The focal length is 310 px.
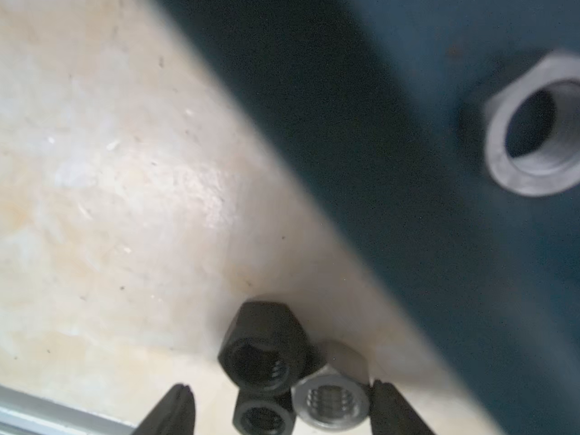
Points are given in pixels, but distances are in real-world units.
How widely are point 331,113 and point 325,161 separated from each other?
1.1 cm

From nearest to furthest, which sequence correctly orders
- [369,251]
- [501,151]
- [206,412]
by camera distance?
[501,151], [369,251], [206,412]

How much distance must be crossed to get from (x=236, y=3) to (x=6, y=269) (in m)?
0.111

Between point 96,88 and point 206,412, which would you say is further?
point 206,412

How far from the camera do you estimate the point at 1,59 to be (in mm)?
75

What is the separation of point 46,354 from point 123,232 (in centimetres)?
6.8

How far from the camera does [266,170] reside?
0.081 metres

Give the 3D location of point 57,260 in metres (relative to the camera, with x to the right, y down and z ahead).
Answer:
(-0.077, 0.013, 0.099)

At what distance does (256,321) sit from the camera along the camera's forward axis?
0.092 m

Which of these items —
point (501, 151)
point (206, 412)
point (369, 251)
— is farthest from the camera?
point (206, 412)

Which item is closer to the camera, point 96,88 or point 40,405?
point 96,88

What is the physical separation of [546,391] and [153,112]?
0.144 m

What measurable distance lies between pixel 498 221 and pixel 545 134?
0.071 feet

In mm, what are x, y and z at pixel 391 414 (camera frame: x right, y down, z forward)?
(26, 47, 79)

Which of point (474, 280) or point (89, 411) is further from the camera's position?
point (89, 411)

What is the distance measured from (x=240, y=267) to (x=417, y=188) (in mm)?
55

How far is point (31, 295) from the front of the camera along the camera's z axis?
0.106 metres

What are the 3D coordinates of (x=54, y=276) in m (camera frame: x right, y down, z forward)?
(-0.080, 0.019, 0.102)

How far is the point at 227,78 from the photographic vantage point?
0.240 feet

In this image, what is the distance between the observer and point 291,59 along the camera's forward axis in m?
0.070

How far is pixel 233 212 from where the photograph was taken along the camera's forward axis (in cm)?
8.7

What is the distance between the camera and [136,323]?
4.22 inches

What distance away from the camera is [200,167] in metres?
0.083
